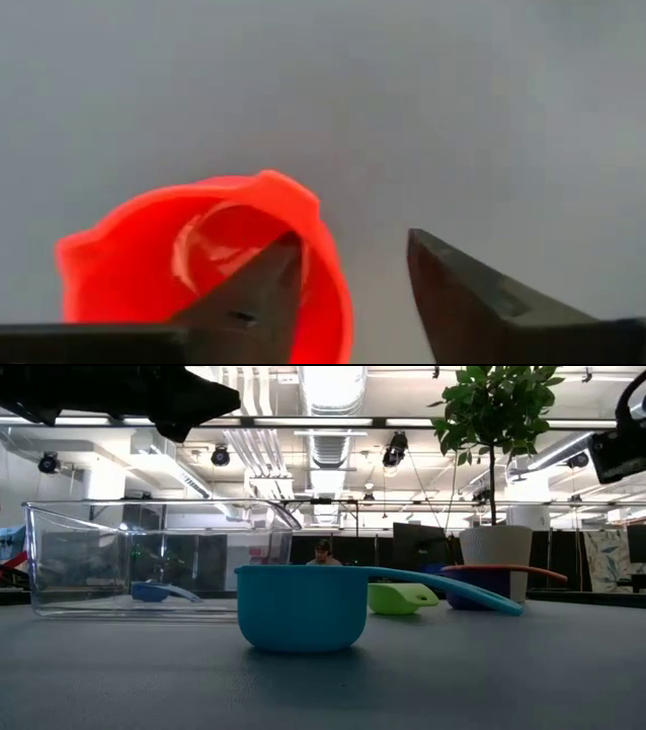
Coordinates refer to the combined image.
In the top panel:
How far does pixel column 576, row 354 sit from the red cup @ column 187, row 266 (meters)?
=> 0.11 meters.
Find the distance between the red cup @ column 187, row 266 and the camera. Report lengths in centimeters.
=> 12 centimeters.
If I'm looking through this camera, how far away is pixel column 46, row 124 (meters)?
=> 0.14 meters.
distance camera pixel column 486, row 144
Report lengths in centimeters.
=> 12 centimeters.
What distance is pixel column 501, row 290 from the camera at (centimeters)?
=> 7 centimeters.
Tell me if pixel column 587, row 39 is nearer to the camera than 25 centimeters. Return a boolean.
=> True
